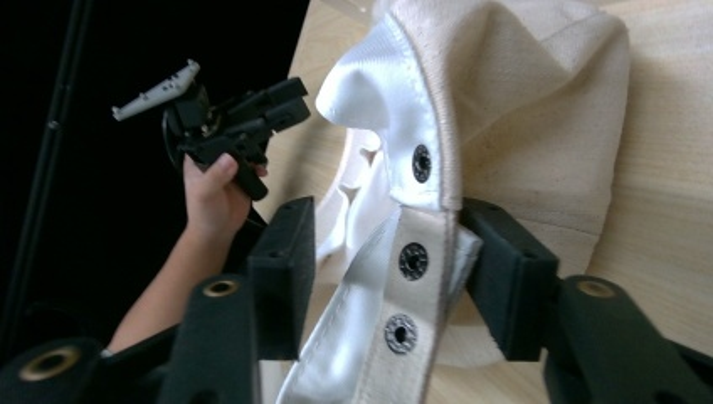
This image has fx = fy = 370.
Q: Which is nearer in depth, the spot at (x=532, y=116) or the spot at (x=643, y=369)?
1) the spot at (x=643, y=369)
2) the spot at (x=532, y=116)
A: 1) the spot at (x=643, y=369)
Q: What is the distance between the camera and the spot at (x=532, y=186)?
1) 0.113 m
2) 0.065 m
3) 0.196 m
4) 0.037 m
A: 1) 0.113 m
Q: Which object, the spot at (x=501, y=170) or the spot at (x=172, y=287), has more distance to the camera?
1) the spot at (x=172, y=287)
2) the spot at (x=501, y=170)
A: 1) the spot at (x=172, y=287)
